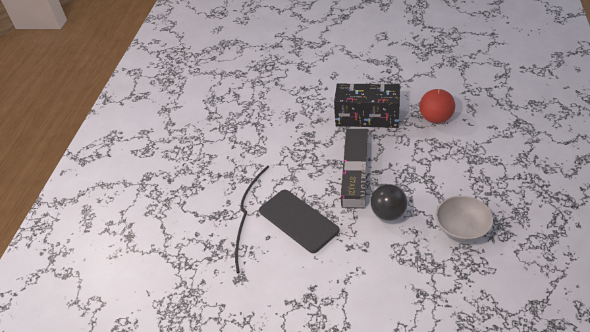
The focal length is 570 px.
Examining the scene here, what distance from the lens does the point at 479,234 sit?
3.292 ft

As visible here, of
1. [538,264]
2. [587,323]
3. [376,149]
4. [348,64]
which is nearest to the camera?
[587,323]

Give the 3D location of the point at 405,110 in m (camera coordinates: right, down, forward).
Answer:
(0.244, -0.123, 1.265)

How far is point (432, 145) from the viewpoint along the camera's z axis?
1.180 m

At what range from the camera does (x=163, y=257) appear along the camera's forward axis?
1045mm

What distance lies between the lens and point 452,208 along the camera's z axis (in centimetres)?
104.9

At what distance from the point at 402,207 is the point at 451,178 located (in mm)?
157

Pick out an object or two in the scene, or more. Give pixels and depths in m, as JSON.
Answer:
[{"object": "box", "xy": [354, 169], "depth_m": 1.102}, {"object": "phone", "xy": [299, 221], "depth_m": 1.064}]

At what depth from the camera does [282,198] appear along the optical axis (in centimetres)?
110.7

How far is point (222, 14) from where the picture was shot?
1.626m

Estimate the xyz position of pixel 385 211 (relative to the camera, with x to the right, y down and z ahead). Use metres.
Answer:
(0.161, 0.081, 1.014)

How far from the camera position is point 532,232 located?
100.7 cm

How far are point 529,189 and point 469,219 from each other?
0.463 ft

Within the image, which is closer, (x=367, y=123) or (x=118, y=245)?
(x=118, y=245)

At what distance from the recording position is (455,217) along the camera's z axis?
104.1cm

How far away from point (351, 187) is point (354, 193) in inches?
0.63

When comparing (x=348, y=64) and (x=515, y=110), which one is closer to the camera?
(x=515, y=110)

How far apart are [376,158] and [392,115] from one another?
0.103 m
